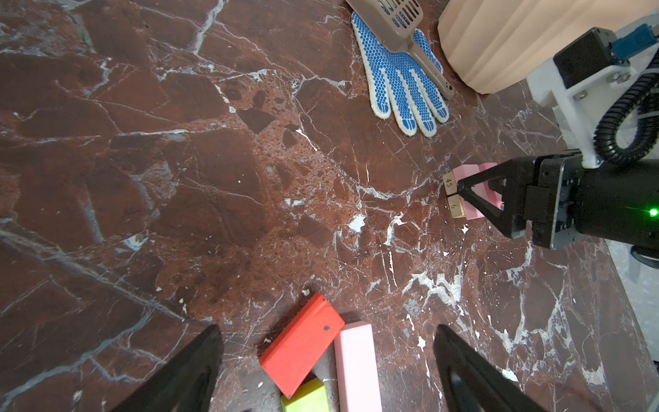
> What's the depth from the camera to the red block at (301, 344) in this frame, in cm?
roughly 16.5 centimetres
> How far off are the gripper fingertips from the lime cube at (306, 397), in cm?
roughly 9.7 centimetres
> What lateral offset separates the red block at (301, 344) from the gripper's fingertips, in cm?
left 1.8 centimetres
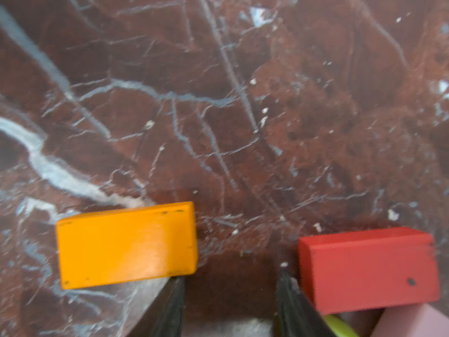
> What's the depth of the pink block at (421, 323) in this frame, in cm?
roughly 8.8 centimetres
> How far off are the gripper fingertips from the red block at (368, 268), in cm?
roughly 6.6 centimetres
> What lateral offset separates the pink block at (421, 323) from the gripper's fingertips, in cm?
right 9.0 centimetres
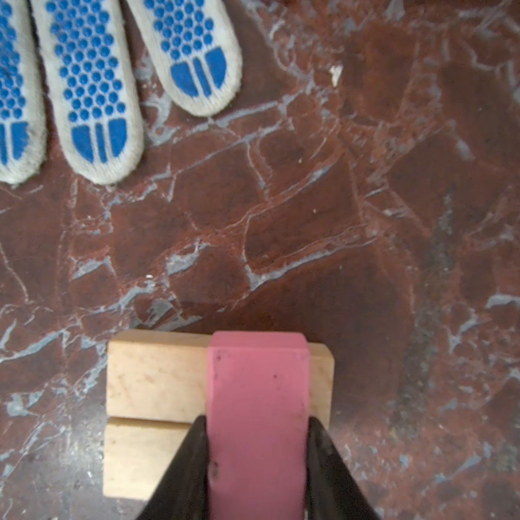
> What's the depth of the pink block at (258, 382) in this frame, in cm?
roughly 8.2 centimetres
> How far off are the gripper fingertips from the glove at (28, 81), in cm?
roughly 13.4 centimetres
